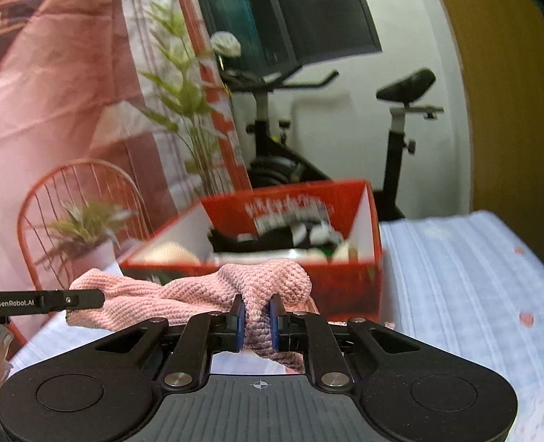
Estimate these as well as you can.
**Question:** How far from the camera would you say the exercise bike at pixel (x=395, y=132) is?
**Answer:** 0.846 meters from the camera.

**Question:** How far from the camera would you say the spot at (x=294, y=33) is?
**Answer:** 1.214 meters from the camera.

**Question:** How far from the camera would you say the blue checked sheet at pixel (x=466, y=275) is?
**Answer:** 0.302 meters from the camera.

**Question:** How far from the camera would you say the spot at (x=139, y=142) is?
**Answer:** 0.726 meters from the camera.

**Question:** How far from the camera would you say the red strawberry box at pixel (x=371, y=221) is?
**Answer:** 0.263 meters from the camera.

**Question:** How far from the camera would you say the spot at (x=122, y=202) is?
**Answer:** 0.694 meters from the camera.

